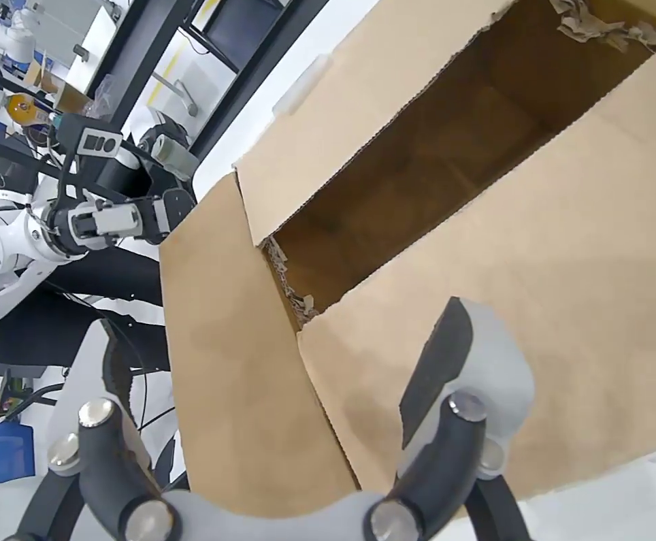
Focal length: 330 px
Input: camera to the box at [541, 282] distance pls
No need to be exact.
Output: Its depth is about 14 cm.
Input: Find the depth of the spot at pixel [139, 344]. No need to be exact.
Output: About 77 cm.
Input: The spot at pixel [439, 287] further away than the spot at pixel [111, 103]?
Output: No.
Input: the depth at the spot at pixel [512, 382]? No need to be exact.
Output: Its depth is about 8 cm.
